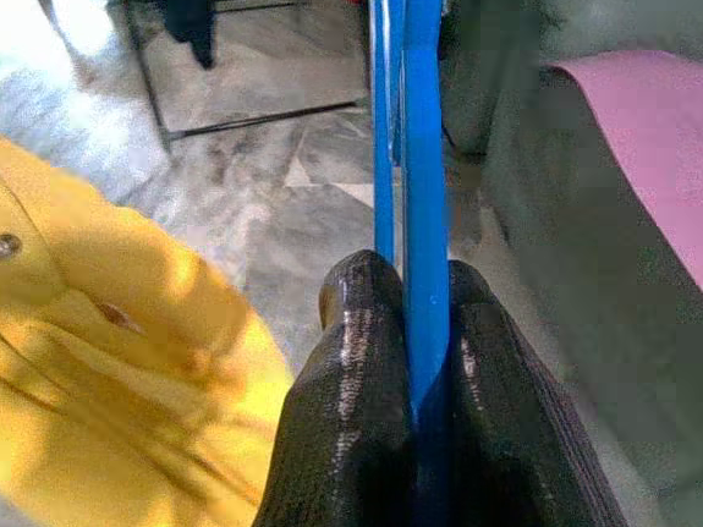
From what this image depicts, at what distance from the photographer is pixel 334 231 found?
104.2 cm

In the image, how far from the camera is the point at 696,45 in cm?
76.1

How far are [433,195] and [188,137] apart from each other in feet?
4.057

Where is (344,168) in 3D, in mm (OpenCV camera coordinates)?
(-17, -224, 1166)

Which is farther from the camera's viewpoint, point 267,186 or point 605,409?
point 267,186

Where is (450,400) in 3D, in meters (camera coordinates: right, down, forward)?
(0.013, 0.018, 0.064)

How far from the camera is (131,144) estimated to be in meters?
1.175

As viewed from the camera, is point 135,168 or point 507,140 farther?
point 135,168

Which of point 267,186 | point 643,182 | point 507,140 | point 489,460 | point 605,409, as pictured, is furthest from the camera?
point 267,186

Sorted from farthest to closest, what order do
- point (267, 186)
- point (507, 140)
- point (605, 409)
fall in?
1. point (267, 186)
2. point (507, 140)
3. point (605, 409)

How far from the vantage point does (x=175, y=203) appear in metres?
1.071

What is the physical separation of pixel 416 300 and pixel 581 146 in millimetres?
691

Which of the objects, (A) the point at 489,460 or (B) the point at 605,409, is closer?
(A) the point at 489,460

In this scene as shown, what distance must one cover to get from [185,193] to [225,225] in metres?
0.134

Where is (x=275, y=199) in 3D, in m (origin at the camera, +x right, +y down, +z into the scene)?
(-0.167, -0.139, 1.092)

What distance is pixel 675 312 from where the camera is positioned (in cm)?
54.4

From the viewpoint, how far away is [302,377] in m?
0.063

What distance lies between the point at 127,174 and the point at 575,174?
3.048 ft

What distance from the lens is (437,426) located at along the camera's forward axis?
2.51 inches

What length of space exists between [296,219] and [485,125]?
45.1 cm

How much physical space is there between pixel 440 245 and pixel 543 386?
0.023m

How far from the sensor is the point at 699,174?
0.580 m

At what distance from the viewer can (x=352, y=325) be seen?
0.067 metres
